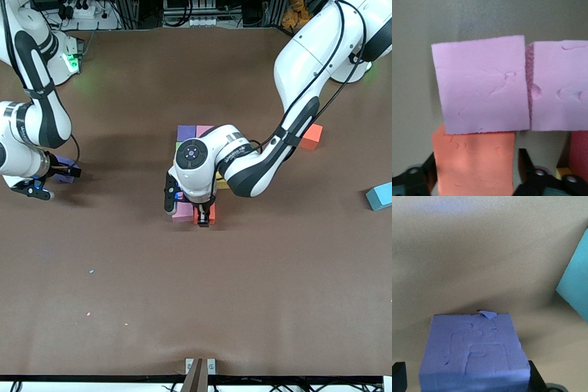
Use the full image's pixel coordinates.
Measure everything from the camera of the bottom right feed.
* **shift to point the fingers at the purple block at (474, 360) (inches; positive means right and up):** (0.3, 1.1)
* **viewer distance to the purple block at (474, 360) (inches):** 4.4
